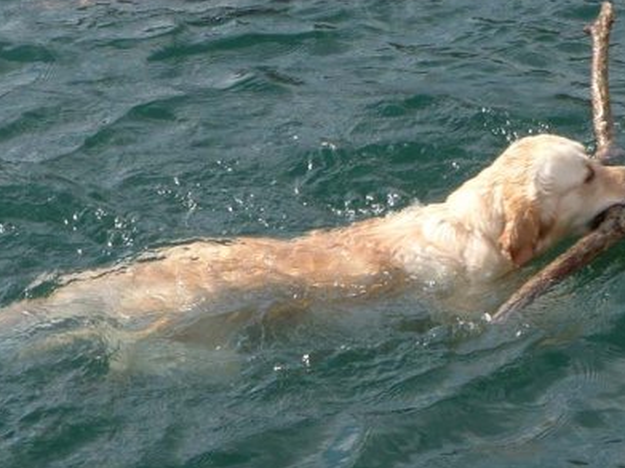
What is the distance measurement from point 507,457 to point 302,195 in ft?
8.79

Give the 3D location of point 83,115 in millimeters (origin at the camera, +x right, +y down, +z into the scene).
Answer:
(-1464, -757, 9816)

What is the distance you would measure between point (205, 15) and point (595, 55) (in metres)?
3.35

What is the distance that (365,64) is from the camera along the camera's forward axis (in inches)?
407

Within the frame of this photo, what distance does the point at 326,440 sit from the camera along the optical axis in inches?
271

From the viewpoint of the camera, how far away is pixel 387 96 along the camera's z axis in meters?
9.84

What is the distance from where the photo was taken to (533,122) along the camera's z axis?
9.56m

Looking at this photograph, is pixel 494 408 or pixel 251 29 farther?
pixel 251 29

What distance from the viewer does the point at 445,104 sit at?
9756 millimetres

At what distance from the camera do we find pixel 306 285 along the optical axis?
7776 mm

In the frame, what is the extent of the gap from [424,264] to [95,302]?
68.5 inches

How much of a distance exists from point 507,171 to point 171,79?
9.53ft

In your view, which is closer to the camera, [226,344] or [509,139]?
[226,344]

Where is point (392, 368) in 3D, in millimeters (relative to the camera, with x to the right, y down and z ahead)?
(388, 651, 7432)

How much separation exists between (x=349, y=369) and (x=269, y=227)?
57.6 inches

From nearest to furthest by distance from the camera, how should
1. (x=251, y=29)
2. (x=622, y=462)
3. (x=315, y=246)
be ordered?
(x=622, y=462) → (x=315, y=246) → (x=251, y=29)

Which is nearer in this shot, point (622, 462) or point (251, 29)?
point (622, 462)

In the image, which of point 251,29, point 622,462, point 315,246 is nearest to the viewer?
point 622,462

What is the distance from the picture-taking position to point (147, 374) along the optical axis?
7361 millimetres

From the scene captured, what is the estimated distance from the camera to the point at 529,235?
813 cm

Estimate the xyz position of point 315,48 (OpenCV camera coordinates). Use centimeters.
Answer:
(2, -128, 1055)

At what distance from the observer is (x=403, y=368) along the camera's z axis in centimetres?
743

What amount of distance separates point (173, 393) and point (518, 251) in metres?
2.07
